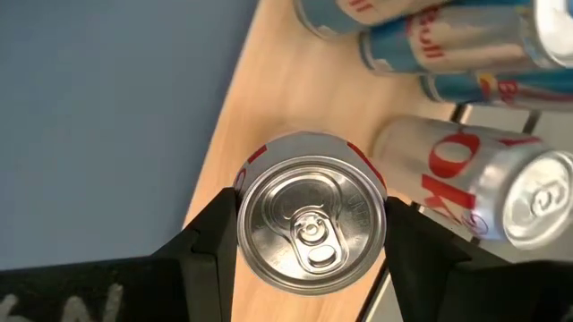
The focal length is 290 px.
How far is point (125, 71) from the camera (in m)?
0.23
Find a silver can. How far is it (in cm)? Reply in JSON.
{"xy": [333, 18], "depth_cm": 17.1}
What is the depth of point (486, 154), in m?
0.16
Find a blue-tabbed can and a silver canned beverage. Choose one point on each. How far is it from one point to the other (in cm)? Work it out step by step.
Blue-tabbed can: at (496, 36), depth ≈ 11.9 cm
Silver canned beverage: at (311, 189), depth ≈ 9.9 cm
Difference across the image ≈ 10.0 cm
Depth difference = 11.9 - 9.9 = 2.0 cm
Straight-line distance = sqrt(difference across the image^2 + depth difference^2) = sqrt(10.0^2 + 2.0^2) = 10.2 cm
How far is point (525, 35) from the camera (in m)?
0.11
